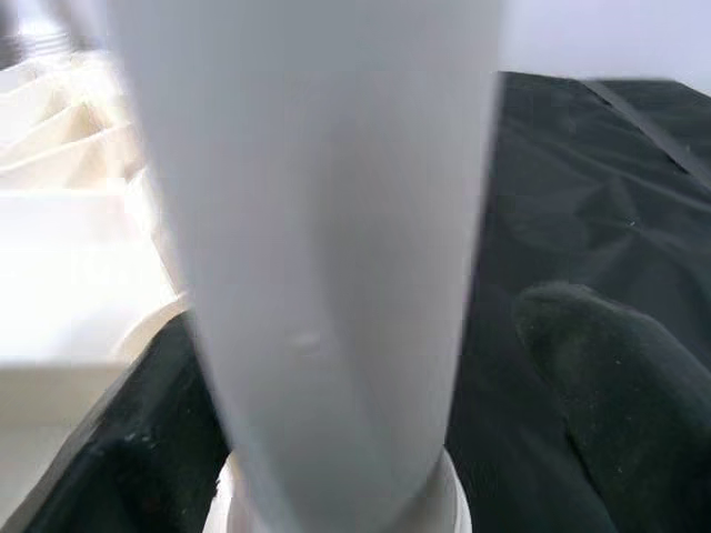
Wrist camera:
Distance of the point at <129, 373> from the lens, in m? In camera coordinates, the point at <129, 373> has a depth of 0.068 meters.
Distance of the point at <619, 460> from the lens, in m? In camera coordinates, the point at <619, 460> has a depth of 0.065 meters.
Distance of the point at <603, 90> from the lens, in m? In camera coordinates, the point at <603, 90> has a depth of 0.453 meters.
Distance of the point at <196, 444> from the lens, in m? In camera coordinates, the point at <196, 444> has a depth of 0.065 meters.
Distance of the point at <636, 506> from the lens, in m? In camera coordinates, the point at <636, 506> has a depth of 0.062 meters.
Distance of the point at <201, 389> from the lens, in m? In camera coordinates, the point at <201, 389> has a depth of 0.065 meters.
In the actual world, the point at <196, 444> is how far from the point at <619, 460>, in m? A string stretched from the point at <196, 444> to the point at <619, 460> would measure 0.061 meters.
